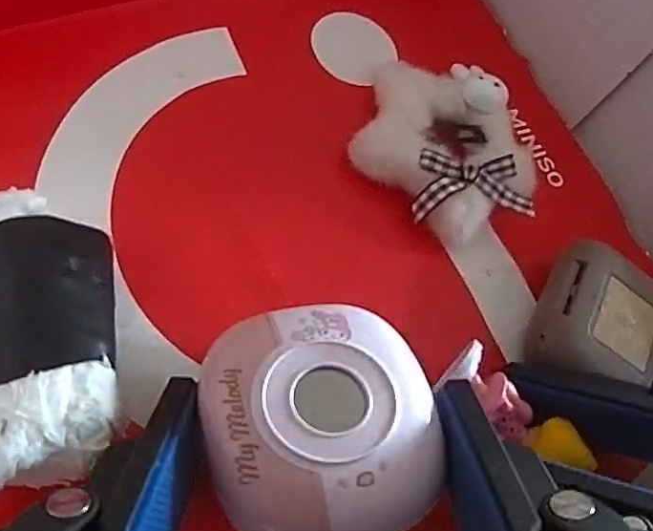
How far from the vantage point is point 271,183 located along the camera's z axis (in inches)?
6.29

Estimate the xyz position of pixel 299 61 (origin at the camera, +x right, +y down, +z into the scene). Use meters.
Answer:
(-0.009, -0.065, 0.181)

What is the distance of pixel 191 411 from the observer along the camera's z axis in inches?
4.24

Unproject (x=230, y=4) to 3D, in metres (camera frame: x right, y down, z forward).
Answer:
(-0.031, -0.086, 0.178)

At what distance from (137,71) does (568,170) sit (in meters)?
0.155

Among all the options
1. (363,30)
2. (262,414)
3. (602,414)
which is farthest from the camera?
(363,30)

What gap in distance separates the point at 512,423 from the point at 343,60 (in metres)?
0.125

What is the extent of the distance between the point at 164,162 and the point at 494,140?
0.330ft

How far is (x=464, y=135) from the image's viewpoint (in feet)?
0.580

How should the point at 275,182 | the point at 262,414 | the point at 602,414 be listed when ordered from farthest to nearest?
the point at 275,182, the point at 602,414, the point at 262,414

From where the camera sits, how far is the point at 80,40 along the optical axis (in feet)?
0.502

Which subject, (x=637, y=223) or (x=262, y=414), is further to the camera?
(x=637, y=223)

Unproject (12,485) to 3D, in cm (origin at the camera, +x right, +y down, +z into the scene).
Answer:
(-6.5, 4.6, 10.4)

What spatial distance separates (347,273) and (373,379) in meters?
0.054

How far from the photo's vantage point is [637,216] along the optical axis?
0.672ft

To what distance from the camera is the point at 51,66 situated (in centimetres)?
14.7

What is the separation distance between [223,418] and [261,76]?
0.111 m

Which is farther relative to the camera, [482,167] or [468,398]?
[482,167]

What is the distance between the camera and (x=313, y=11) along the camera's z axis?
0.625ft

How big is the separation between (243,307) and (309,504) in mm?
60

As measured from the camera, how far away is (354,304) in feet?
0.506

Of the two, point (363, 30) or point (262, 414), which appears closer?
point (262, 414)

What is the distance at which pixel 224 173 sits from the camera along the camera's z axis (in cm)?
15.6
